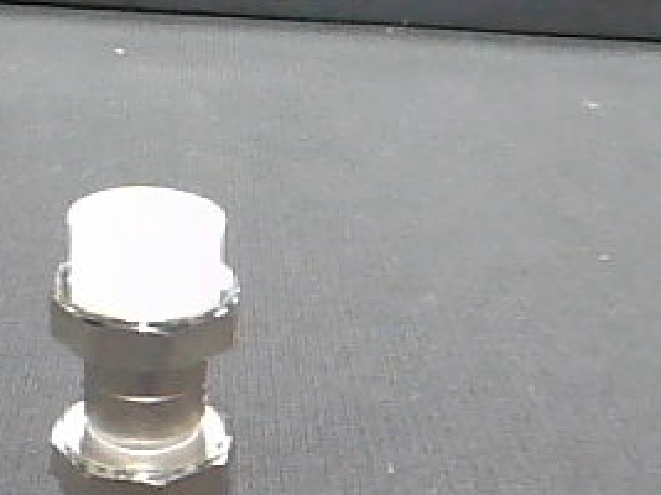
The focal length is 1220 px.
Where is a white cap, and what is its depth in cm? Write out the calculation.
Position in the image: (144, 241)
Endpoints: (70, 253), (221, 253)
Apparent size = 221 - 70 = 151 px
Real size ~ 3.6 cm
Distance from the camera = focal length * real size / apparent size = 1220 * 3.6 / 151 = 29.1 cm
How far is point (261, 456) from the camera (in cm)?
38.7
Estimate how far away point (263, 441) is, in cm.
39.5
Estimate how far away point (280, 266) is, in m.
0.53
